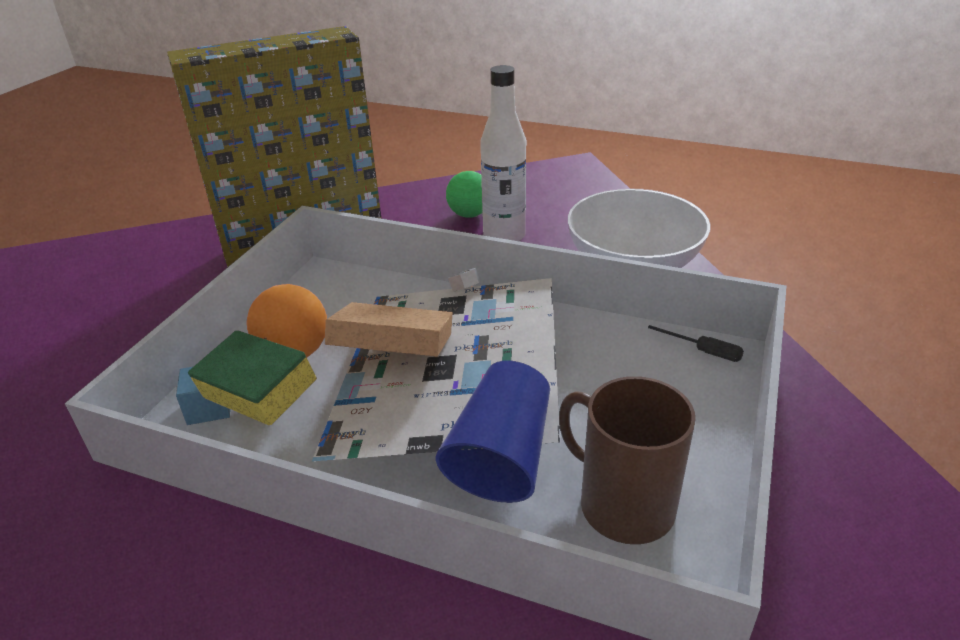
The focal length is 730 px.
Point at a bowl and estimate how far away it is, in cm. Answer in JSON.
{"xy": [639, 227], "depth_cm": 100.1}
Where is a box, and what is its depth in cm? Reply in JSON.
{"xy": [278, 130], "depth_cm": 89.6}
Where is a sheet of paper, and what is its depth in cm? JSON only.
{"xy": [440, 386], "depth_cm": 68.6}
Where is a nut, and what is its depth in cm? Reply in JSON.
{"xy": [464, 279], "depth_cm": 83.4}
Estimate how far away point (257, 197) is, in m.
0.93
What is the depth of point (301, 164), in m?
0.93
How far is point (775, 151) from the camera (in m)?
2.97
